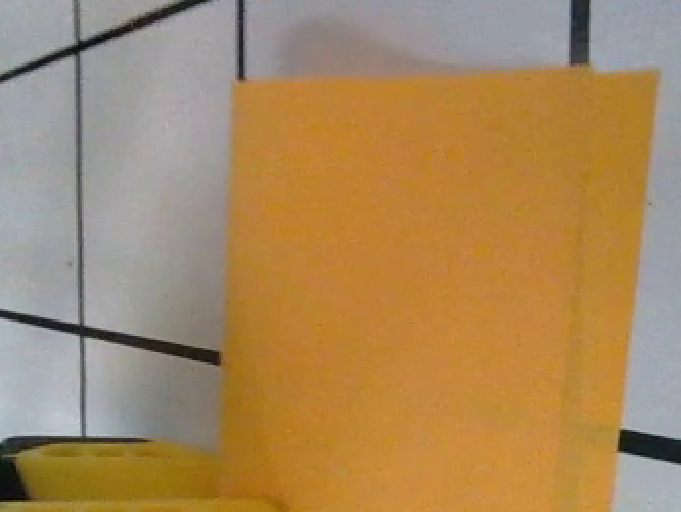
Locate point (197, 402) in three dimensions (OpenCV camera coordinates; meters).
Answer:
(-0.042, 0.043, 0.233)

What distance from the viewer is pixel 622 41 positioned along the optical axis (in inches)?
5.31

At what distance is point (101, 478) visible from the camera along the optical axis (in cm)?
20.3

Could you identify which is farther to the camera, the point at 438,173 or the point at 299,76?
the point at 299,76

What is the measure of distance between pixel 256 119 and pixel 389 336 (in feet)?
0.224

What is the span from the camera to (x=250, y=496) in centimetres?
21.2

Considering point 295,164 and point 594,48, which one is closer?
point 594,48

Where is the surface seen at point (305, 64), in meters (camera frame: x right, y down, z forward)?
(-0.008, -0.045, 0.195)

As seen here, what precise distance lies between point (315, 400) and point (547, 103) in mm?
89

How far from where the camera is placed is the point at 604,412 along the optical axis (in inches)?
5.40

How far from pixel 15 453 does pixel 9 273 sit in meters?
0.154

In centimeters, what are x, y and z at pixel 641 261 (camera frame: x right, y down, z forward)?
(4.9, 0.1, 13.3)

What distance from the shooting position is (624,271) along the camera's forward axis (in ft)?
0.442

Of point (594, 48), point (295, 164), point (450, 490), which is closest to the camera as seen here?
point (594, 48)

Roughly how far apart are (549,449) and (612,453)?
0.041ft

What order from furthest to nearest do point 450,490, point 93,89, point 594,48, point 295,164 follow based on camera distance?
1. point 93,89
2. point 295,164
3. point 450,490
4. point 594,48

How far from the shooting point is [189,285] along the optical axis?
0.235m

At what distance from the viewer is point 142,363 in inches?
10.10

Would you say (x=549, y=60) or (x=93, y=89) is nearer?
(x=549, y=60)

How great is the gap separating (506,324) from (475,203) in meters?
0.024

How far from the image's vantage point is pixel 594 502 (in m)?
0.139

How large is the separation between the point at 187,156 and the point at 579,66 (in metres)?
0.127

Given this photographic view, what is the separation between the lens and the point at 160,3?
0.802 ft
